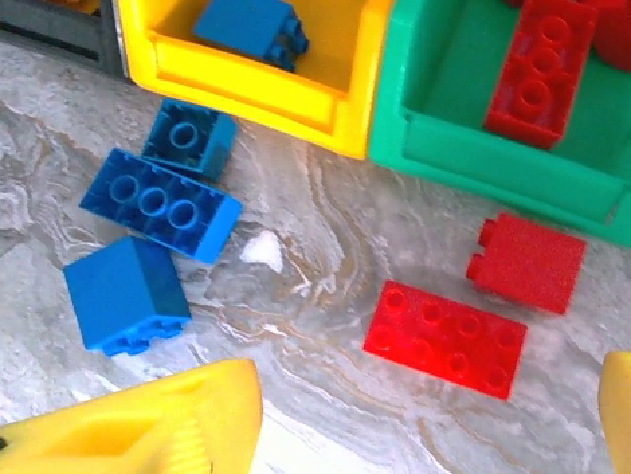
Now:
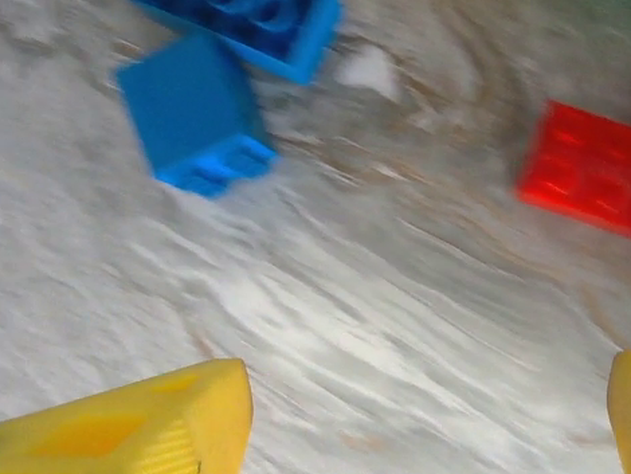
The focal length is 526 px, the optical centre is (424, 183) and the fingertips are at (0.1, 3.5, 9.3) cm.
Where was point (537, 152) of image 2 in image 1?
[375, 318]
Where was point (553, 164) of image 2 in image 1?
[382, 328]
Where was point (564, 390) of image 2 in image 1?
out of view
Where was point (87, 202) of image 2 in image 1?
[43, 359]
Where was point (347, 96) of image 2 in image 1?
[245, 270]
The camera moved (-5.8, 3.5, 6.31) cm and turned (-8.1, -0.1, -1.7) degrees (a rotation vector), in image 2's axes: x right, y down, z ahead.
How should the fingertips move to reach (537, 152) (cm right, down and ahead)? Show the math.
Match in image 1: (375, 318)
Lens distortion: small
Corrected for the turn = (375, 318) rotated by (8.1, 0.1, 1.7) degrees = (374, 240)
Parallax in x = 374 - 537 = -163 px
Pixels from centre = 374 - 424 = -50 px
Depth = (focal length × move right - pixels from centre × move ahead) / parallax = (526 × (-5.8) - (-50) × 6.31) / (-163) = (-3050.8 - (-315.5)) / (-163) = -2735.3 / (-163) = 16.8 cm
Right of the camera = (x - centre x) × depth / focal length = (537 - 424) × 16.8 / 526 = 3.6 cm
Down from the camera = (y - centre y) × depth / focal length = (152 - 183) × 16.8 / 526 = -1.0 cm
From the fingertips = (right, down, depth) - fingertips = (3.6, -1.0, 16.8) - (0.1, 3.5, 9.3) = (3.5, -4.5, 7.5) cm
Is that point where the fingertips would close? no
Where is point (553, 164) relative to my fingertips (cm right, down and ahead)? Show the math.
Match in image 1: (382, 328)
Lens distortion: small
Corrected for the turn = (382, 328) rotated by (8.1, 0.1, 1.7) degrees = (381, 249)
Parallax in x = 381 - 553 = -172 px
Pixels from centre = 381 - 424 = -43 px
Depth = (focal length × move right - pixels from centre × move ahead) / parallax = (526 × (-5.8) - (-43) × 6.31) / (-172) = (-3050.8 - (-271.33)) / (-172) = -2779.47 / (-172) = 16.2 cm
Right of the camera = (x - centre x) × depth / focal length = (553 - 424) × 16.2 / 526 = 4.0 cm
Down from the camera = (y - centre y) × depth / focal length = (164 - 183) × 16.2 / 526 = -0.6 cm
From the fingertips = (right, down, depth) - fingertips = (4.0, -0.6, 16.2) - (0.1, 3.5, 9.3) = (3.9, -4.1, 6.9) cm
Is that point where the fingertips would close? no
